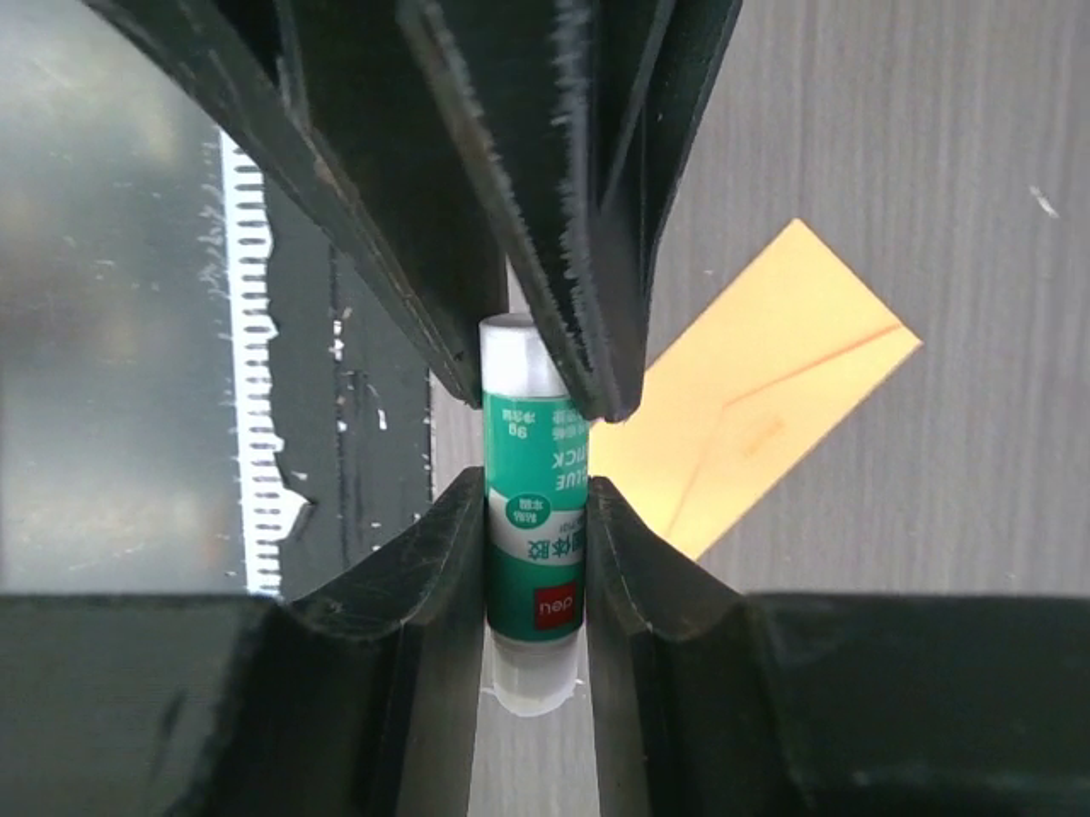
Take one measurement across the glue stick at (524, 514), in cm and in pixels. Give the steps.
Actual size ≈ 1.8 cm
Endpoints: (487, 515), (583, 513)
Size in the image = √((583 − 487)² + (515 − 513)²) = 96 px
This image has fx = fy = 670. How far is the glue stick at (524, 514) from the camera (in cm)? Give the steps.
Depth = focal length × actual size / size in the image = 670 × 1.8 / 96 = 12.6 cm
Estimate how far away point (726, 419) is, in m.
0.42
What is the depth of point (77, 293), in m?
0.43
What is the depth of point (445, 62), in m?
0.07
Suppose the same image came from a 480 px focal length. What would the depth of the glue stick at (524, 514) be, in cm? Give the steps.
Depth = focal length × actual size / size in the image = 480 × 1.8 / 96 = 9.0 cm
